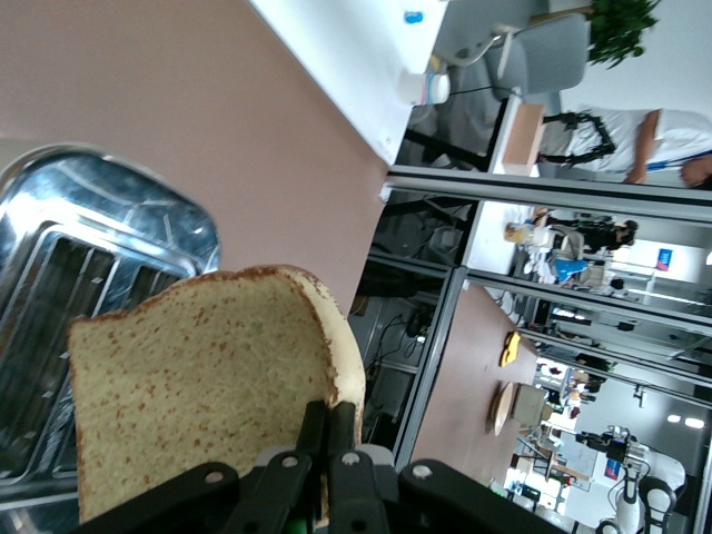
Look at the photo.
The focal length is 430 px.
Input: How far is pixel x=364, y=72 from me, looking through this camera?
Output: 0.738 metres
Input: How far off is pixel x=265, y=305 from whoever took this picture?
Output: 0.171 metres
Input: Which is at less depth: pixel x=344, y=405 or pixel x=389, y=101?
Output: Pixel x=344, y=405
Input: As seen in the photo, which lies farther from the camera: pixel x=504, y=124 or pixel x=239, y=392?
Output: Pixel x=504, y=124
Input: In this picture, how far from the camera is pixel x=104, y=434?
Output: 0.184 metres
